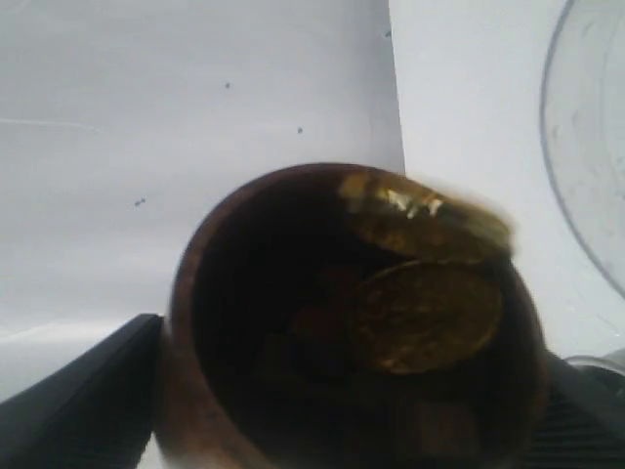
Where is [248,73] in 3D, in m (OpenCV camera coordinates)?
(-0.061, -0.137, 0.472)

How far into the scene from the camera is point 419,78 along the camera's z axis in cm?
44.6

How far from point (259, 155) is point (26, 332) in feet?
0.98

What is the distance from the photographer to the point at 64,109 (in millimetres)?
431

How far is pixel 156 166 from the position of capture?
0.47 metres

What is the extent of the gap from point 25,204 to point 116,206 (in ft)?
0.25

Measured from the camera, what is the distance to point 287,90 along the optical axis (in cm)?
49.2

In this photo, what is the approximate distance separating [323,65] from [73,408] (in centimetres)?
46.1

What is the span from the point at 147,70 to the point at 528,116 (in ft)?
1.06

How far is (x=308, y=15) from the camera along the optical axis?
47.3cm

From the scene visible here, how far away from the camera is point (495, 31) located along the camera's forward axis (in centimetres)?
33.7

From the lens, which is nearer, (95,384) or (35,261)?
(95,384)

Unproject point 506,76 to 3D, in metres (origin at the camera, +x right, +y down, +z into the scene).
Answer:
(0.136, -0.095, 0.338)

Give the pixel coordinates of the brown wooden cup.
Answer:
(187, 323)

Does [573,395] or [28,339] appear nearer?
[573,395]

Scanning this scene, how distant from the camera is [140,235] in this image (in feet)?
1.63

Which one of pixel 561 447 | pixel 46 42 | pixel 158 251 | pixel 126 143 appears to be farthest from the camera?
pixel 158 251

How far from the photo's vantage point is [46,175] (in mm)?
446
